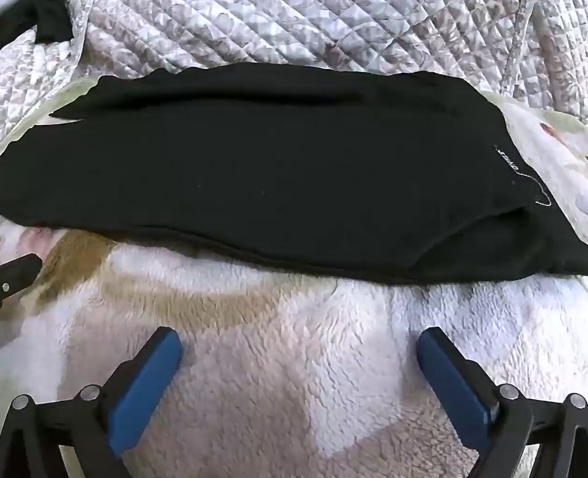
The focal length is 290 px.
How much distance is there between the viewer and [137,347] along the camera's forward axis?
10.1cm

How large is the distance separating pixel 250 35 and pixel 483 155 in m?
0.365

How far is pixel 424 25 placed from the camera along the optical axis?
0.300 m

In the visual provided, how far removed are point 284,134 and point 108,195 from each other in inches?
5.07

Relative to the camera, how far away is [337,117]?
222 mm

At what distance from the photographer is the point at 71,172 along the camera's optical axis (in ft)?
0.608

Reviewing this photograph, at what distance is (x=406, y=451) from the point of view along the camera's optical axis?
74 millimetres

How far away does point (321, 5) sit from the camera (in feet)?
1.046

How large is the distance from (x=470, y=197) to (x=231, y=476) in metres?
0.180

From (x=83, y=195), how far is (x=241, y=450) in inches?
7.23

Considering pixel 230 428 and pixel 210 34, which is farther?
pixel 210 34

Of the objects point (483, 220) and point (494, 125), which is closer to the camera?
point (483, 220)

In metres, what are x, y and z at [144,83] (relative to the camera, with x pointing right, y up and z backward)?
(-0.184, 0.194, -0.284)

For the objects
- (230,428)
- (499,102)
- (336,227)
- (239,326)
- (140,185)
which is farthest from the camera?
(499,102)

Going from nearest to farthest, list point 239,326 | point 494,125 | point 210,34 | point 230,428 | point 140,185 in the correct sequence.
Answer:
point 230,428
point 239,326
point 140,185
point 494,125
point 210,34

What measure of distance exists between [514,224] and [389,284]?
0.317 ft

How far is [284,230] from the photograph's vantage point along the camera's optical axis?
132 mm

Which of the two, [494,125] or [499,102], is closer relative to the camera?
[494,125]

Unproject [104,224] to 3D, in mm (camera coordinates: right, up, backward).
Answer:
(-106, 9, -137)

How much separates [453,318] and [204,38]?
479mm

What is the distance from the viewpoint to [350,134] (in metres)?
0.200

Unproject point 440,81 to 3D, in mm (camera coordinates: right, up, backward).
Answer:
(185, 203, -294)

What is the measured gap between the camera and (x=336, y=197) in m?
0.148
